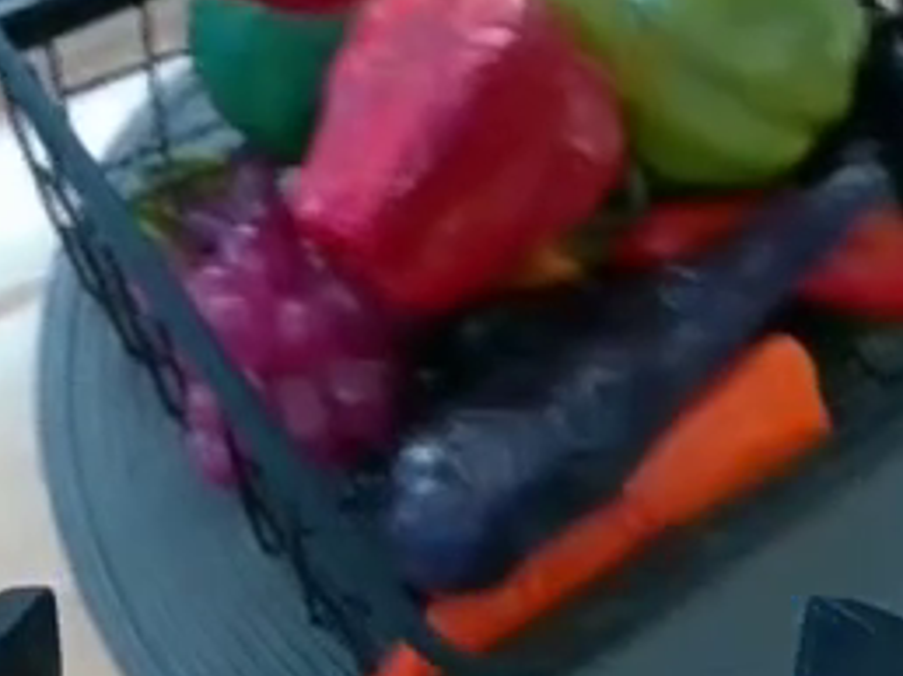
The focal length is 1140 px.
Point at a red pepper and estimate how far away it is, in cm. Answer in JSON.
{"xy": [446, 127], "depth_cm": 24.2}
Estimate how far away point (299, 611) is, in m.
0.314
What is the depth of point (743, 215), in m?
0.295
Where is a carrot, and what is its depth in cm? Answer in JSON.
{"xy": [628, 495], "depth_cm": 27.4}
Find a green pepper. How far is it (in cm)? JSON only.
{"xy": [694, 40], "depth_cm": 26.4}
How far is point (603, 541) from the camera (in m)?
0.275
